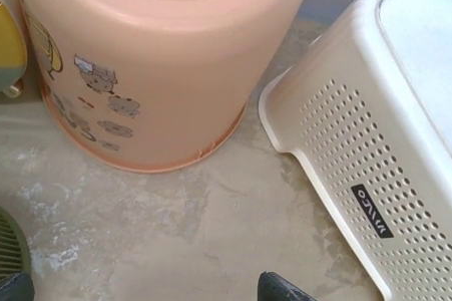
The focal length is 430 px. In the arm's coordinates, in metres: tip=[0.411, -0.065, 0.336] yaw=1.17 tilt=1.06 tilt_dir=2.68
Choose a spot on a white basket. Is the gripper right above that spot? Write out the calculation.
White basket: at (417, 124)
Spot straight below the gripper: (126, 295)
Error right in the image ~ 0.207 m
Error up in the image ~ 0.122 m
Image right, in the arm's axes = (cos(yaw), sin(yaw)) = (cos(1.17), sin(1.17)) = (0.390, 0.921)
Image up, in the arm's axes = (-sin(yaw), cos(yaw)) = (-0.921, 0.390)
Move = error right * image right + error up * image up = 0.207 * (0.390, 0.921) + 0.122 * (-0.921, 0.390) = (-0.032, 0.238) m
New position = tip + move = (0.411, -0.065) + (-0.032, 0.238) = (0.379, 0.173) m
Distance to move = sqrt((-0.032)**2 + 0.238**2) = 0.240 m
Lined up (within 0.02 m)? 0.240 >= 0.02, so no
